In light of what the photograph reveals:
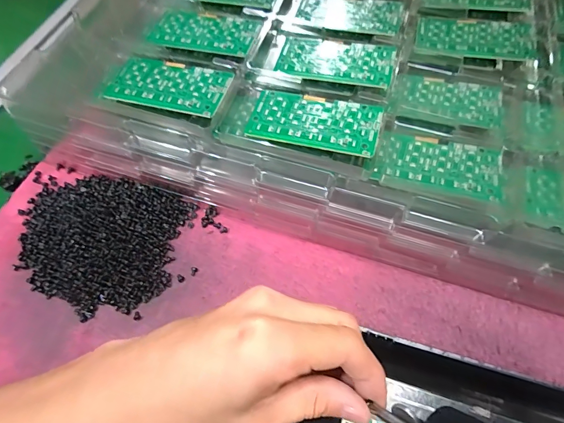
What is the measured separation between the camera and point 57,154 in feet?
1.062

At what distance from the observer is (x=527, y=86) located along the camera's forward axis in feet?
0.993

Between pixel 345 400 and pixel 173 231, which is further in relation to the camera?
pixel 173 231

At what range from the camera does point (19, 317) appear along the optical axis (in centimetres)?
25.8

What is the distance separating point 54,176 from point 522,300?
39.9cm

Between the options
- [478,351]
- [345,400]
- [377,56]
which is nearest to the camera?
[345,400]

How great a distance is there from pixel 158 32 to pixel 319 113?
167 mm

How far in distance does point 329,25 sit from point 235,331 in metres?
0.283

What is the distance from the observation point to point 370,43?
308mm

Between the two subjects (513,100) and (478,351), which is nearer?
(478,351)

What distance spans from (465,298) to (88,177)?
1.063 ft

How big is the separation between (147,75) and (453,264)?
0.281m

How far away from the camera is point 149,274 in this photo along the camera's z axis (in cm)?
27.2

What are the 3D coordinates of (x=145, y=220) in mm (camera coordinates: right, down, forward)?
(-110, 7, 284)

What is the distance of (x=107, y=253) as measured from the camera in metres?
0.266

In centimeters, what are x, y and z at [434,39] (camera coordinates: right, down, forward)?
(13.5, -15.2, 32.3)

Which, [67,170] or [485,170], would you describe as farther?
[67,170]

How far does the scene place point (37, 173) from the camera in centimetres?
31.2

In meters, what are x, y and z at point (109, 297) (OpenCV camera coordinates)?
(-0.129, 0.064, 0.262)

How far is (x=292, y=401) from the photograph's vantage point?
169mm

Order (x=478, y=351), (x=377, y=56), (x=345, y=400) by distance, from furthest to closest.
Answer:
(x=377, y=56), (x=478, y=351), (x=345, y=400)

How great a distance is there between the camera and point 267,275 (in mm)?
277
